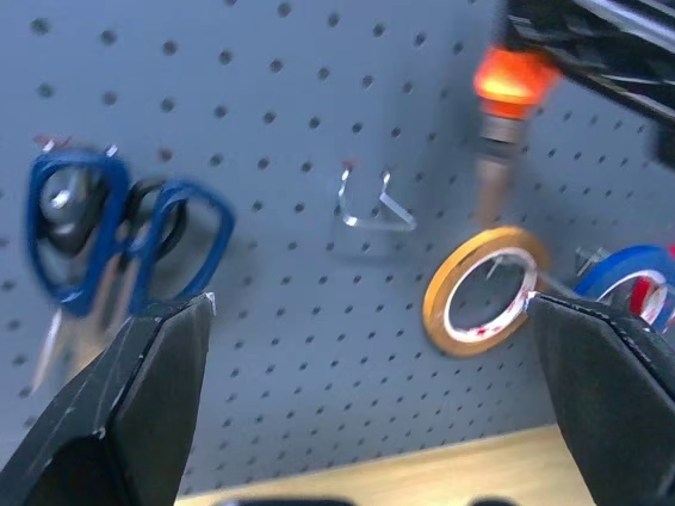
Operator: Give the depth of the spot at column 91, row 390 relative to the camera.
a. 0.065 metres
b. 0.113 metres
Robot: a
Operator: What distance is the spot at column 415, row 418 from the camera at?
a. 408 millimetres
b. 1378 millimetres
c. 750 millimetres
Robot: a
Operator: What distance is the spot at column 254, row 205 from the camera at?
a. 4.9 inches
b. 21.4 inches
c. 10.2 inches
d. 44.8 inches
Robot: c
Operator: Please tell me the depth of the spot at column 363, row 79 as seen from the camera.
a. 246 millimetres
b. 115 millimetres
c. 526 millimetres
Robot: a
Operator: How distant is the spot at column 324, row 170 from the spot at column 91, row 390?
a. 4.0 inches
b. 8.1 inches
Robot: b
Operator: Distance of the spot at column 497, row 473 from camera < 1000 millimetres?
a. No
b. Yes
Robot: b
